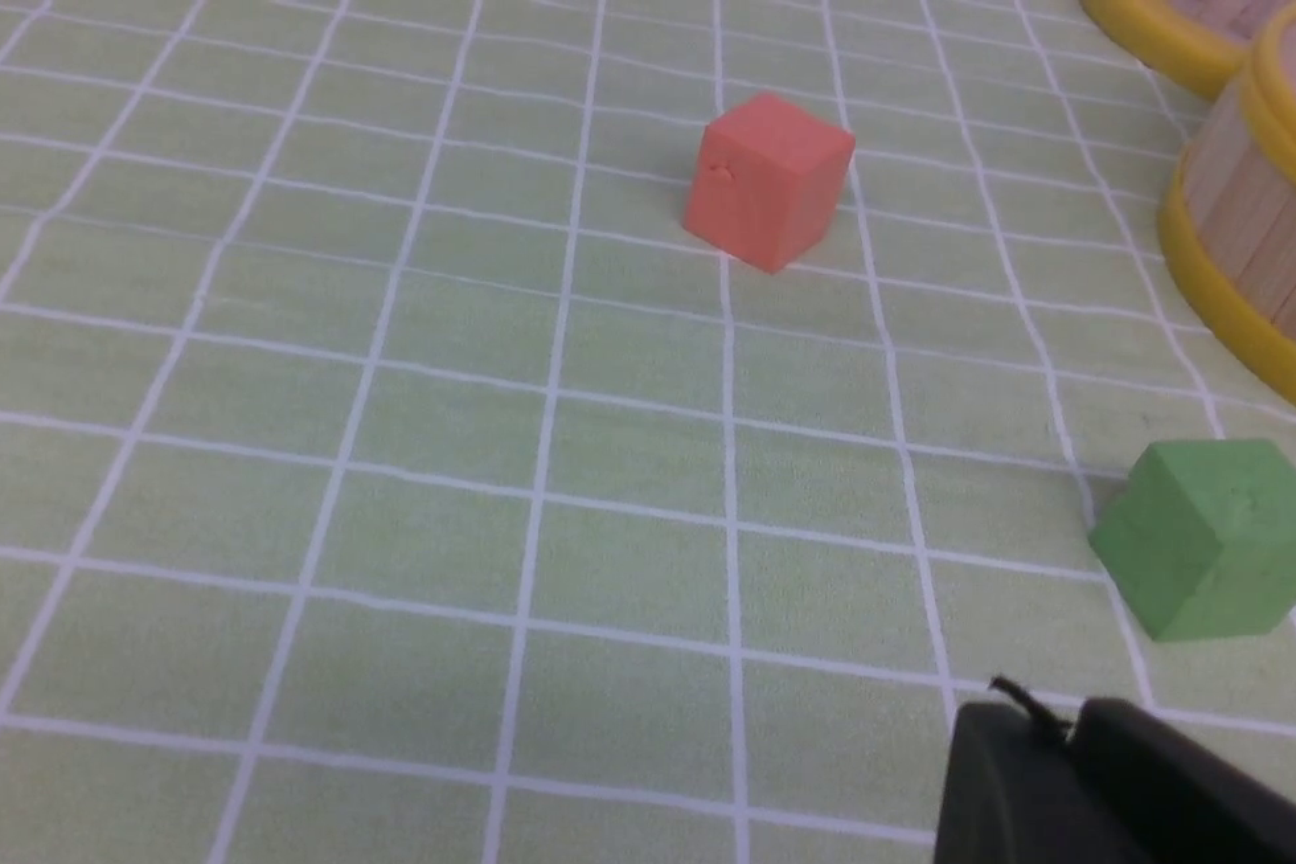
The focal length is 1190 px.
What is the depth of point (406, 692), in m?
0.242
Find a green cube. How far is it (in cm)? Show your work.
Position in the image: (1215, 539)
Edge pixels: (1142, 454), (1279, 622)
Apparent span = √((1279 - 1142)² + (622 - 454)²) = 217 px
Physical span ≈ 5.3 cm
Distance = focal length × physical span / apparent span = 1190 × 5.3 / 217 = 29.1 cm
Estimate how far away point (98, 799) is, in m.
0.216
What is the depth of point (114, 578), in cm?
25.1
